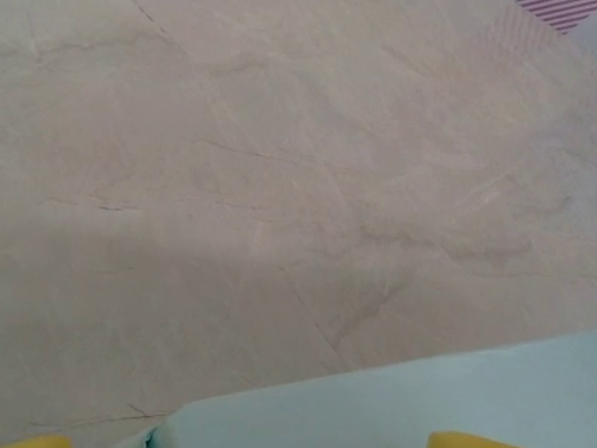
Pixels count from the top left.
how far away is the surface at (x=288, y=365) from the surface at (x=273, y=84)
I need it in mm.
155 mm.

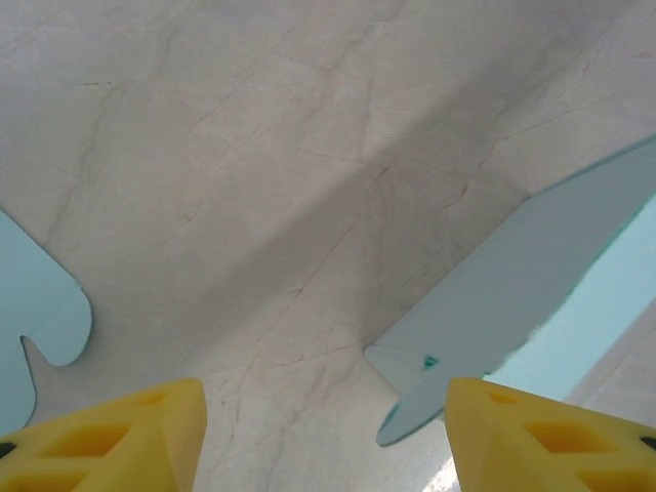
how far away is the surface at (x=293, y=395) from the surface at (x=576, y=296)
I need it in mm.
155 mm.

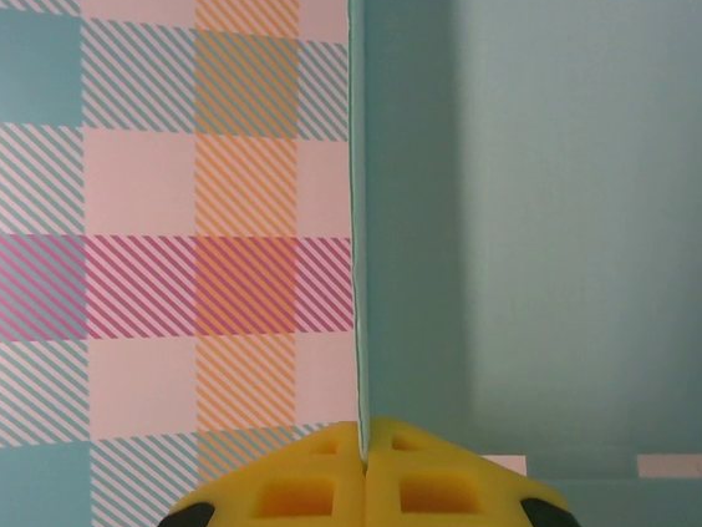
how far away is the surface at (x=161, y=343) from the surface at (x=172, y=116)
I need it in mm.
194 mm.

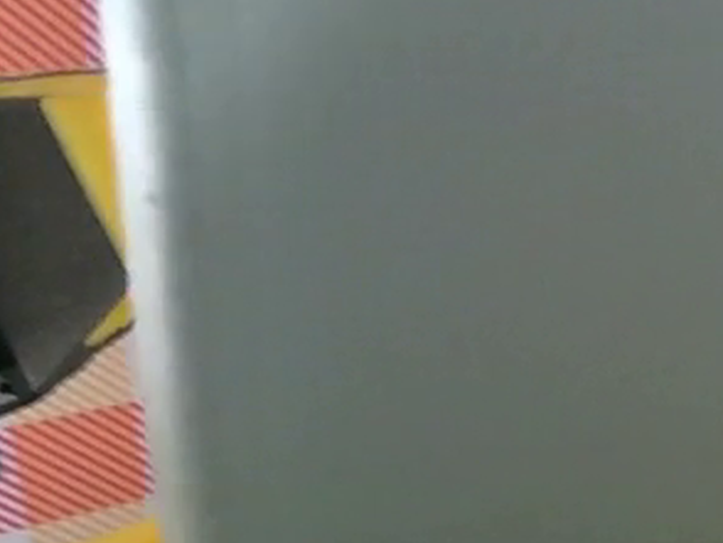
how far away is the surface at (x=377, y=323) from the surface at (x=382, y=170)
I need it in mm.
8 mm.

